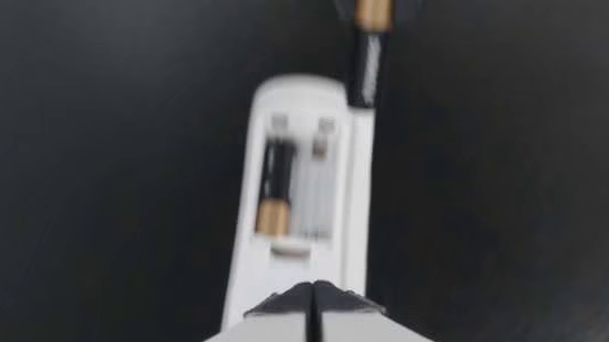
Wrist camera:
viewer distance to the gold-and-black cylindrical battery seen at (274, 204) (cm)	28.2
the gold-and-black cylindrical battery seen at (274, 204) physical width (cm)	1.1
